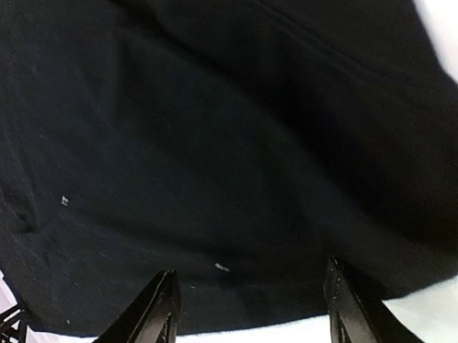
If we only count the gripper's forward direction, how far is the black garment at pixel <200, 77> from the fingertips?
About 39 mm along the axis.
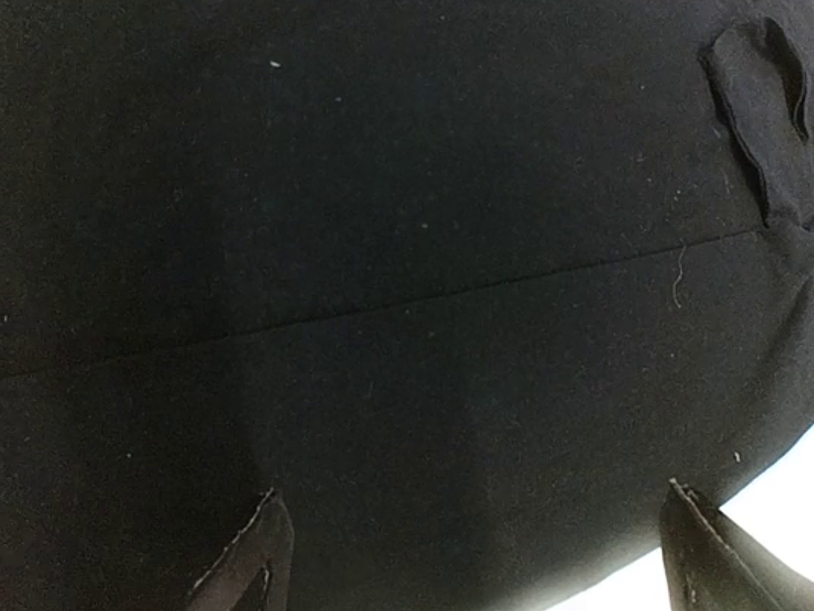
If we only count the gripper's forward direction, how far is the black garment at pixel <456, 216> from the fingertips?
About 108 mm along the axis.
